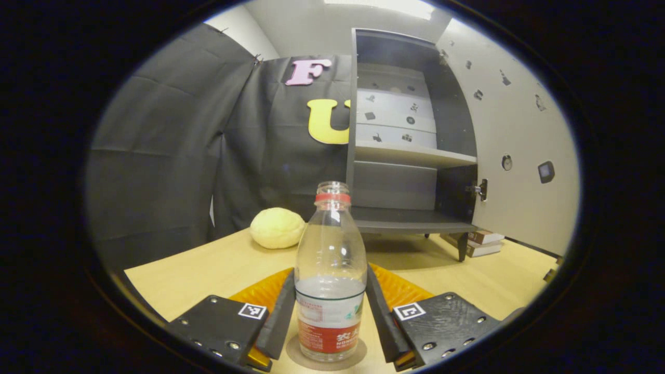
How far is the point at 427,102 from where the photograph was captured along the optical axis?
0.62 m

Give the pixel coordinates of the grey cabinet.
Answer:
[410, 156]

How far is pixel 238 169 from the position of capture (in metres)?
0.88

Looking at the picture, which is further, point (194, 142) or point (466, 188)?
point (194, 142)

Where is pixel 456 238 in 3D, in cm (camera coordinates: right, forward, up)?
(36.1, 35.6, -16.2)

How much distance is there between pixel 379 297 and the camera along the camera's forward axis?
7.7 cm

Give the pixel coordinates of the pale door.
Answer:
[514,156]

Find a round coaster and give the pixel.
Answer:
(292, 355)

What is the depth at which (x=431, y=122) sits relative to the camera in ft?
2.04

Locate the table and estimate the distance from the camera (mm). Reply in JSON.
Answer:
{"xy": [208, 269], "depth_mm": 295}

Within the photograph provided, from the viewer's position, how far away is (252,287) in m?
0.09

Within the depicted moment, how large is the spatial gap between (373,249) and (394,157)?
0.36 m

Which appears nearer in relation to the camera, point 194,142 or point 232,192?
point 194,142

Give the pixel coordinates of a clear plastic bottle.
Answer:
(330, 291)

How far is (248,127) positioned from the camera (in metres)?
0.84

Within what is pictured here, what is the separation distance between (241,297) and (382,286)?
0.09 m

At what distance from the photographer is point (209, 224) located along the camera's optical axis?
777 mm

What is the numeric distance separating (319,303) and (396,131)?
735 mm

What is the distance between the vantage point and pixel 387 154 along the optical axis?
43.8cm

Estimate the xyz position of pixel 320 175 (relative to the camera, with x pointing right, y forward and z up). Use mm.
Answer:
(-52, 856, 80)

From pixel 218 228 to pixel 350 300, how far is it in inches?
41.97

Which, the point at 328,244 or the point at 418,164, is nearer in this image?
the point at 328,244
